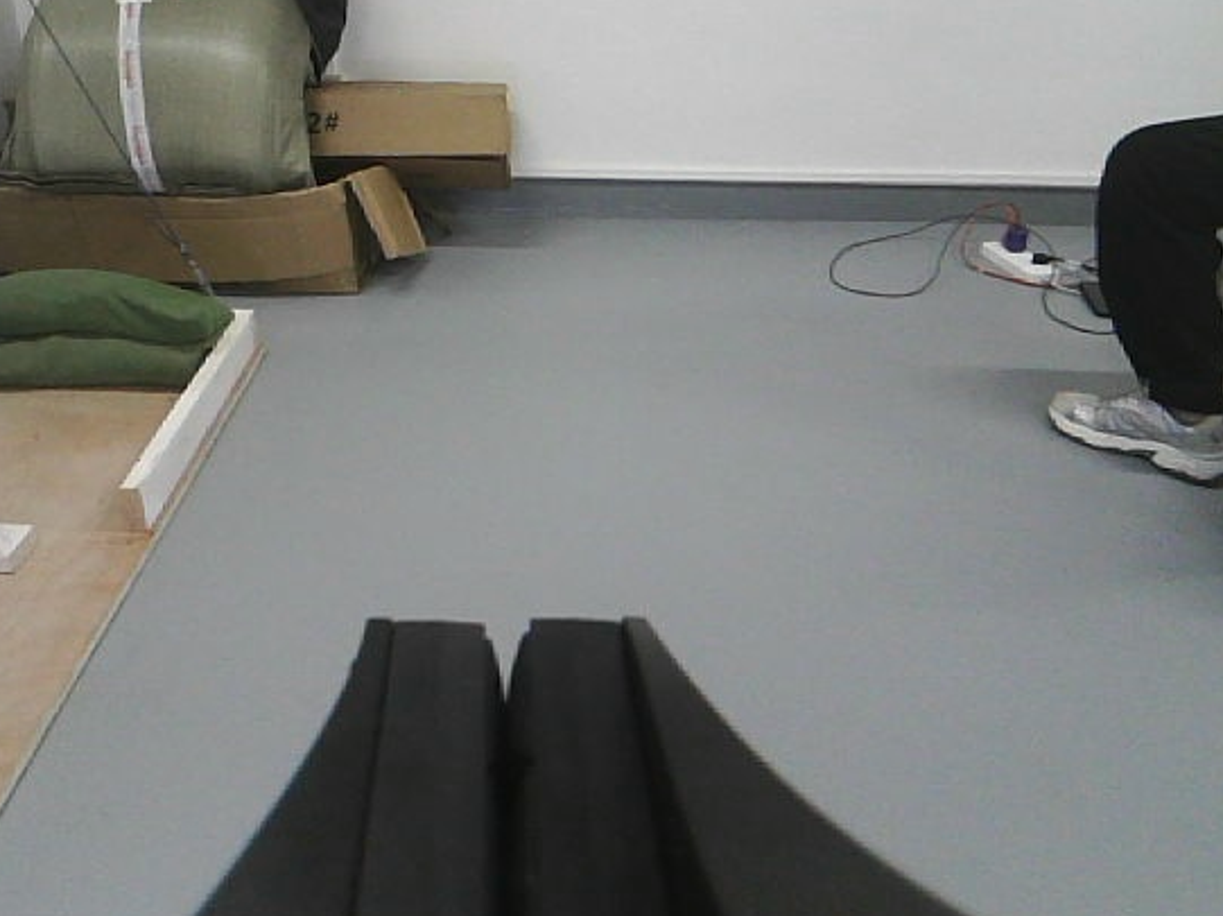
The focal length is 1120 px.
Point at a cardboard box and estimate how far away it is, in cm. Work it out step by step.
Location: (444, 134)
Endpoints: (408, 82), (408, 186)
Size in pixels = 186 - 82 = 104 px
Physical size: about 24.4 cm
Depth = focal length * physical size / size in pixels = 1120 * 24.4 / 104 = 262.8 cm
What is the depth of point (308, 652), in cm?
148.0
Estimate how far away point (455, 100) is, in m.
2.635
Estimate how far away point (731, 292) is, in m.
2.560
